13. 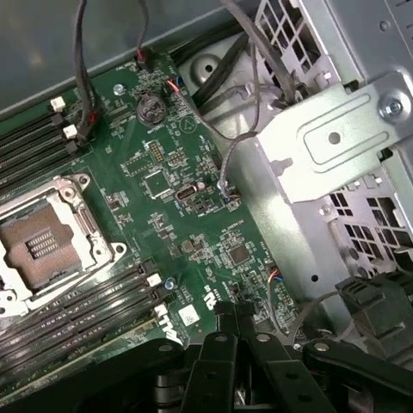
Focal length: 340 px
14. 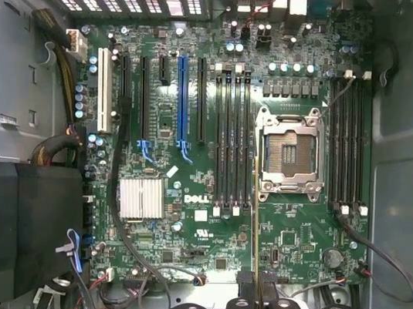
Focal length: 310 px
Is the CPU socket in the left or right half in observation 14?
Right.

